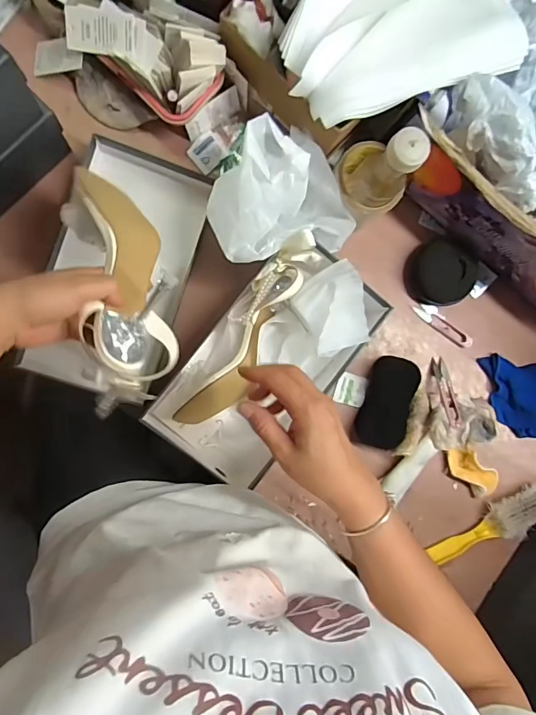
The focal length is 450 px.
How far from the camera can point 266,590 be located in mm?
309

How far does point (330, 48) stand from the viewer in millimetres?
470

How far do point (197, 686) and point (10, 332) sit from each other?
0.938ft

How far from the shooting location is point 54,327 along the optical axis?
1.338 feet

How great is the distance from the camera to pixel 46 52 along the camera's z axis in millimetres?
566

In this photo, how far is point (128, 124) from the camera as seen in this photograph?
0.586 m

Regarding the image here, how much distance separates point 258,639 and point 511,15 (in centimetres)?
62.6

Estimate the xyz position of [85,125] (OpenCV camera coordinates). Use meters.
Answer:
(-0.236, -0.300, 0.584)

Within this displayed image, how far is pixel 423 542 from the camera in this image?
64.8cm

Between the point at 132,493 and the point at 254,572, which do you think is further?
the point at 132,493

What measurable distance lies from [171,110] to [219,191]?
5.69 inches

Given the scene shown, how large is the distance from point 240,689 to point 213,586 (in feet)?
0.210

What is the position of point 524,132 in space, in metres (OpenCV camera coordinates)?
(0.271, -0.238, 0.482)

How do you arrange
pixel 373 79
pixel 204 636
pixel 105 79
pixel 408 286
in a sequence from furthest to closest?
pixel 408 286, pixel 105 79, pixel 373 79, pixel 204 636

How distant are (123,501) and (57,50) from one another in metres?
0.557

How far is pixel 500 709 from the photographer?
0.313m

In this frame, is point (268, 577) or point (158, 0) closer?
point (268, 577)

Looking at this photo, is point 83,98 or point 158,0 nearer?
point 158,0

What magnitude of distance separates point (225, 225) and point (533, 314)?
480 mm

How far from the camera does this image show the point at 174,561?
335 millimetres

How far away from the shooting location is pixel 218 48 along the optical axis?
20.41 inches

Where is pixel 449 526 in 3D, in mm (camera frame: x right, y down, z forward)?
(266, 247, 658)

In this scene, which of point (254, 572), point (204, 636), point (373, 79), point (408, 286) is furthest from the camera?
point (408, 286)
